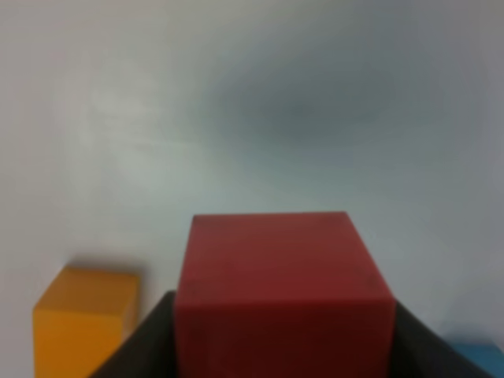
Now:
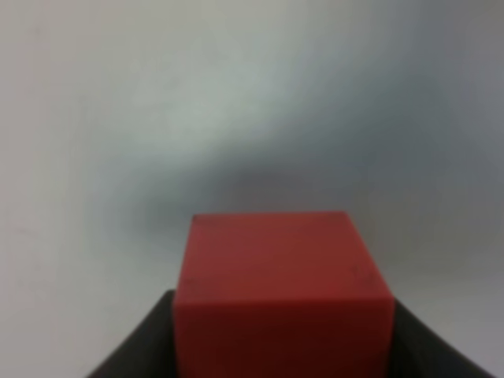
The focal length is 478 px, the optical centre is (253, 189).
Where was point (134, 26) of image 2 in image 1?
[5, 76]
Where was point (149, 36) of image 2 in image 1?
[16, 82]
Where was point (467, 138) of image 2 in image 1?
[231, 145]
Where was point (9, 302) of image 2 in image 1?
out of view
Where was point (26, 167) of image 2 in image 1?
out of view
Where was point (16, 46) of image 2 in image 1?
out of view
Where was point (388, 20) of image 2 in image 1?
[173, 72]
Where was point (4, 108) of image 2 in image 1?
out of view
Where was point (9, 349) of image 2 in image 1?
out of view
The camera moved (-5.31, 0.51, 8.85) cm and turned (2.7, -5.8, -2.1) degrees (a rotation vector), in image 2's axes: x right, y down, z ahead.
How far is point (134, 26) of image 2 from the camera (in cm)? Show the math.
Same point in image 1: (5, 76)
Lens distortion: small
Without the rotation = (5, 76) rotated by (-2.7, 5.8, 2.1) degrees = (69, 96)
Parallax in y = 96 − 26 = 70 px
Pixels from centre = 96 − 189 = -93 px
Depth = (focal length × move down − pixels from centre × move ahead) ÷ parallax = (478 × 0.51 − (-93) × 8.85) ÷ 70 = (243.78 − (-823.05)) ÷ 70 = 1066.83 ÷ 70 = 15.2 cm
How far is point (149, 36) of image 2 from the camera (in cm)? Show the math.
Same point in image 1: (16, 82)
Lens distortion: small
Without the rotation = (16, 82) rotated by (-2.7, 5.8, 2.1) degrees = (79, 102)
Parallax in x = 79 − 149 = -70 px
Pixels from centre = 79 − 253 = -174 px
Depth = (focal length × move right − pixels from centre × move ahead) ÷ parallax = (478 × (-5.31) − (-174) × 8.85) ÷ (-70) = (-2538.18 − (-1539.9)) ÷ (-70) = -998.28 ÷ (-70) = 14.3 cm
